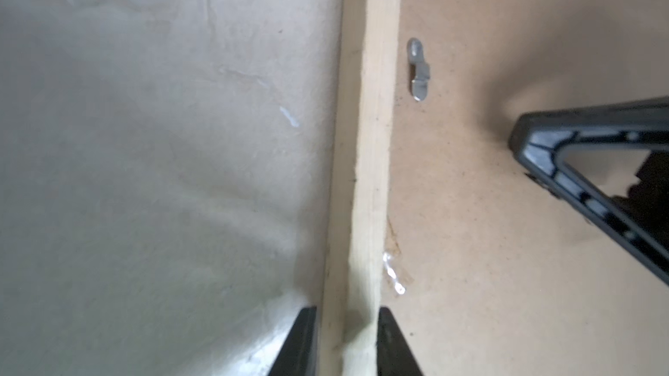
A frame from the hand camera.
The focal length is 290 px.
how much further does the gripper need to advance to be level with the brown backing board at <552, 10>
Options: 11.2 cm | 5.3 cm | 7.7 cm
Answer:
11.2 cm
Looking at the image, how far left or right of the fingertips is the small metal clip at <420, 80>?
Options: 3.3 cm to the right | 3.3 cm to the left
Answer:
3.3 cm to the right
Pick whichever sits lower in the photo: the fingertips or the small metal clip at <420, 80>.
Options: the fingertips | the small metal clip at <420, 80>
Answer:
the fingertips
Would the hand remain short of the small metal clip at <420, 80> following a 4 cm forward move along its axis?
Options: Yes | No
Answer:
Yes
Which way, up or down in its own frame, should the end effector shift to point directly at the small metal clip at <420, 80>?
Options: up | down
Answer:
up
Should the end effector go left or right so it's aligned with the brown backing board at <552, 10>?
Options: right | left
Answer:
right
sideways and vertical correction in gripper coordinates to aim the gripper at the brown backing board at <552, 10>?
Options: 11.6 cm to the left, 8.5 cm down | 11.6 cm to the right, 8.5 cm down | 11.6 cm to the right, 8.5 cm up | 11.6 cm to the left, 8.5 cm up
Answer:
11.6 cm to the right, 8.5 cm up
